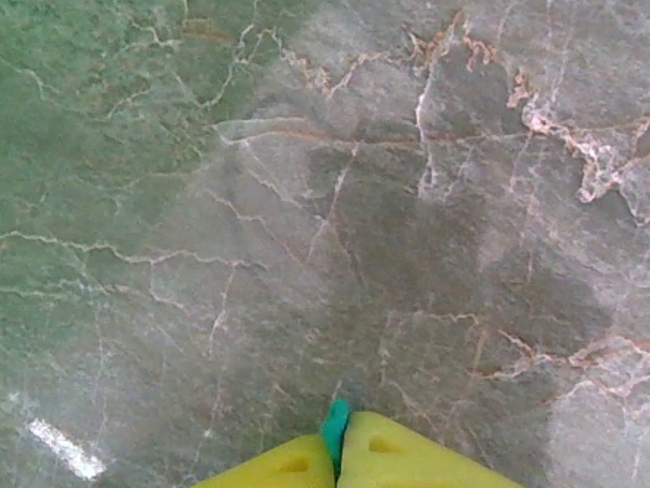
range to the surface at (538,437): 9.4 centimeters
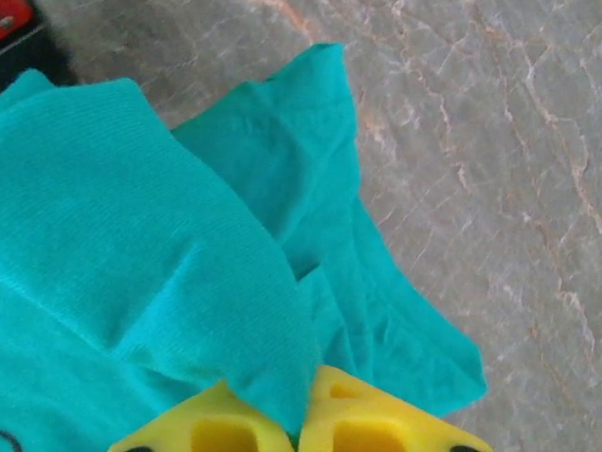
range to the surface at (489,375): 23.8 centimeters
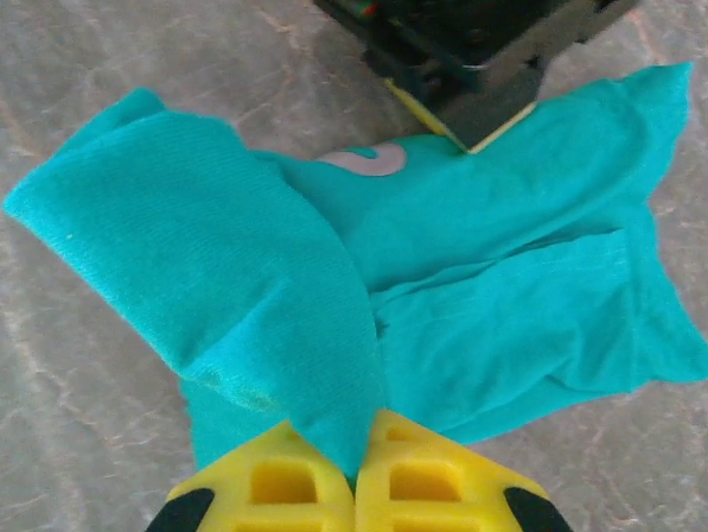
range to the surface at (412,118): 23.0 centimeters
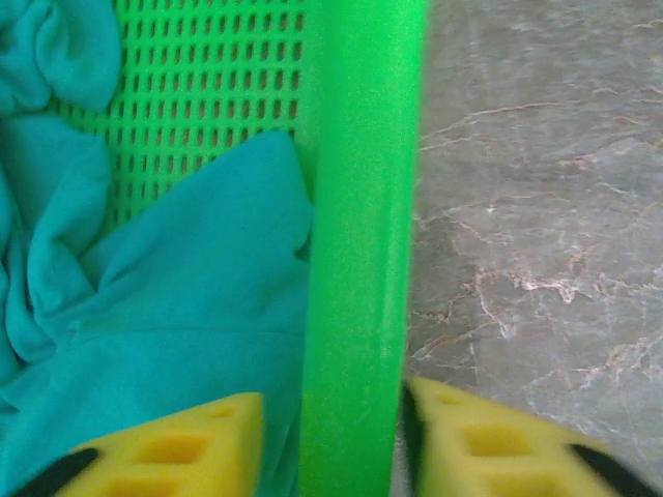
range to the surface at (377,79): 6.6 centimeters
